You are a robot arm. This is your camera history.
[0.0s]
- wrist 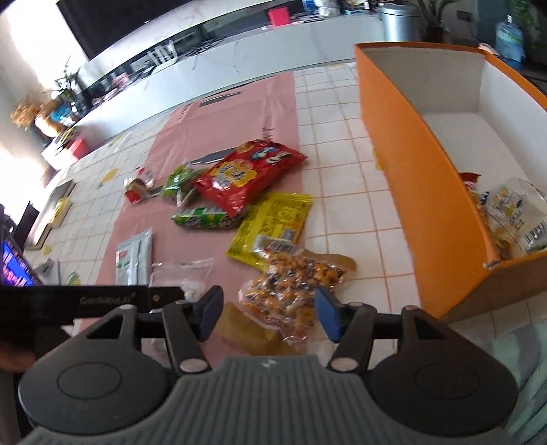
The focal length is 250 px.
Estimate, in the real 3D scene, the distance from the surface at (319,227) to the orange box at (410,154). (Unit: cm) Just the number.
11.5
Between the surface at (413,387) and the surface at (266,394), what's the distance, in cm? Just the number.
3.4
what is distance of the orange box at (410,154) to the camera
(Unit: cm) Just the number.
16.6
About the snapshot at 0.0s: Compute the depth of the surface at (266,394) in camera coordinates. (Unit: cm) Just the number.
4.6
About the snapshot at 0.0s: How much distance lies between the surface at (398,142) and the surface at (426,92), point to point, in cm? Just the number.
18.7
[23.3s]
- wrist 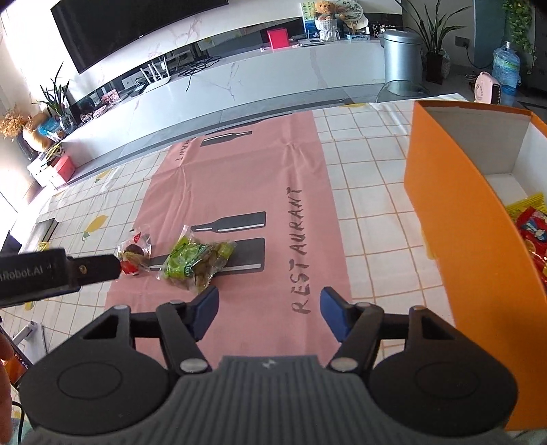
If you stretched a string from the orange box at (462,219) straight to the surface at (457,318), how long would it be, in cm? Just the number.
8.9
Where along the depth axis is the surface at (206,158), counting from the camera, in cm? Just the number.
42.1
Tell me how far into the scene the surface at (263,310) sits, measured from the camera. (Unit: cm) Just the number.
23.4
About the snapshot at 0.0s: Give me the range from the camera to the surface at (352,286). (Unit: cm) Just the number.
20.9
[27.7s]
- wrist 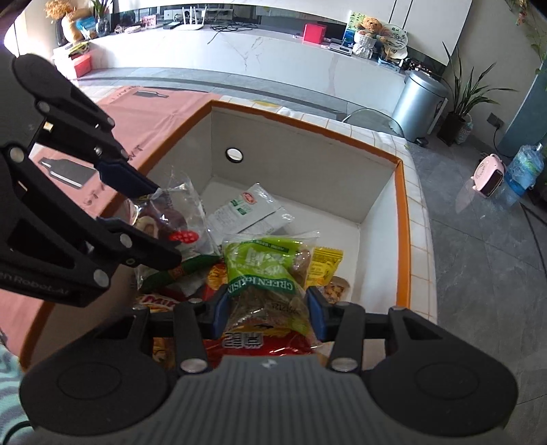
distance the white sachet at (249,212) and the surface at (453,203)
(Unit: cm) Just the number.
122.3
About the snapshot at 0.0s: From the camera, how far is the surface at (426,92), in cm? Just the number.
27.3
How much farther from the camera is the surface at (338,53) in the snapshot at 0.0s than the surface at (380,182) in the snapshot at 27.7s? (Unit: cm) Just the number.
108.2
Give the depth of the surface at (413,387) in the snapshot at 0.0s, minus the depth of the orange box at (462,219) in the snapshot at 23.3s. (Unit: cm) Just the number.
-11.8
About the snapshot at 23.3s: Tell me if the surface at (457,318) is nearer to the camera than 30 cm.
Yes
